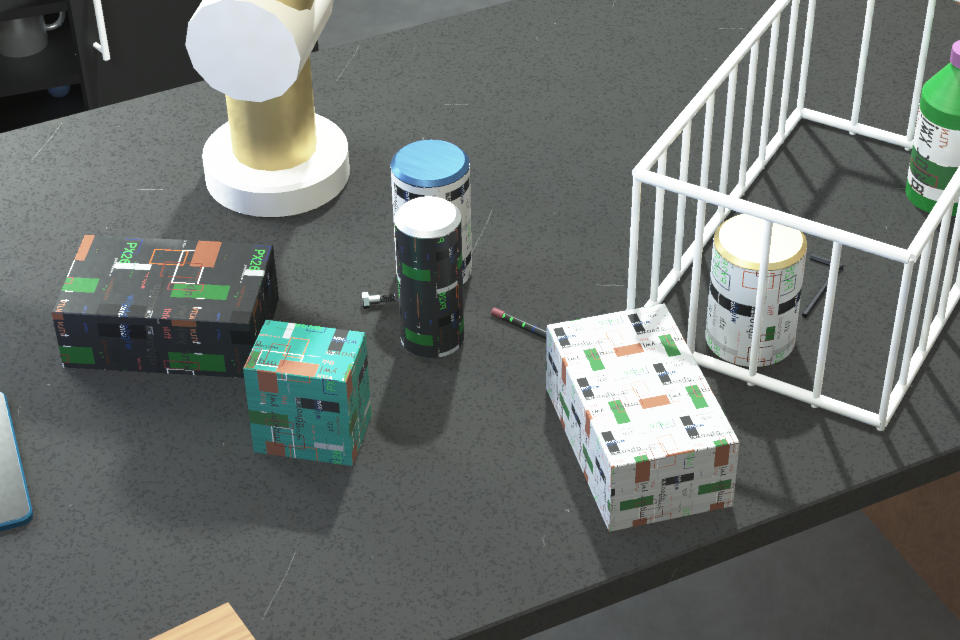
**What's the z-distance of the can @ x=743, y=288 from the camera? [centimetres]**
about 147 centimeters

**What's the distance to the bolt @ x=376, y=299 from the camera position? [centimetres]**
about 159 centimeters

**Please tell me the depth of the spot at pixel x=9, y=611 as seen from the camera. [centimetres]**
about 134 centimeters

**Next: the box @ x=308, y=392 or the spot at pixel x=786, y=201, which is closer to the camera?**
the box @ x=308, y=392

